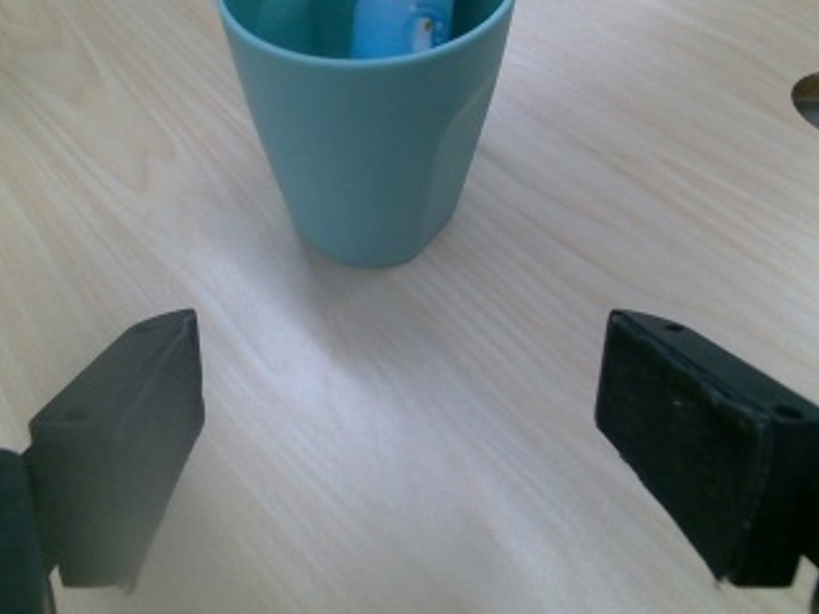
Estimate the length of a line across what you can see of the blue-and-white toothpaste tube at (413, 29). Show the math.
True size: about 2.9 cm
Endpoints: (354, 29), (449, 29)
Apparent size = 449 - 354 = 95 px
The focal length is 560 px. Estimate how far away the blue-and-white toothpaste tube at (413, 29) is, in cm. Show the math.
Distance from the camera = focal length * true size / apparent size = 560 * 2.9 / 95 = 17.1 cm
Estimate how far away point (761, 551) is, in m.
0.07
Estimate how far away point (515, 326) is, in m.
0.21
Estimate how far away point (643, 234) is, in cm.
22.8
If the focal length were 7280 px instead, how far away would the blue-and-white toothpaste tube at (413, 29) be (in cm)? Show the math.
Distance from the camera = focal length * true size / apparent size = 7280 * 2.9 / 95 = 222.2 cm
